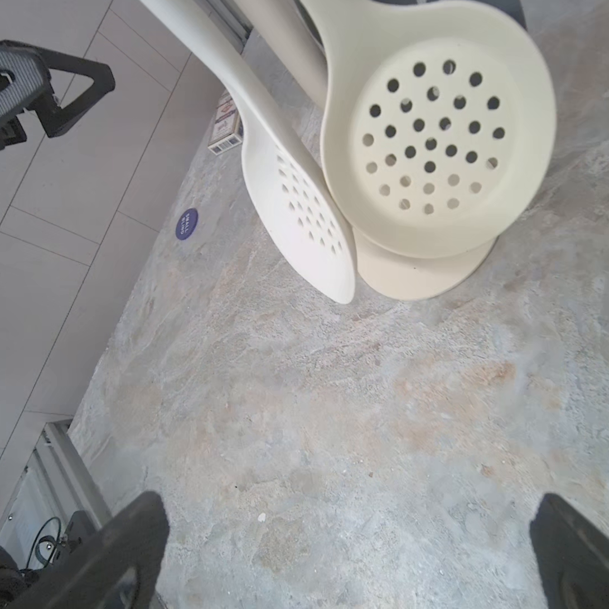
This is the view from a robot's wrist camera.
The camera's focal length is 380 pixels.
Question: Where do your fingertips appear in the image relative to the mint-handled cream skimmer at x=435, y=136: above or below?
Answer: Below.

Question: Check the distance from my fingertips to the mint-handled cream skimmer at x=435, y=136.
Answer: 158 mm.

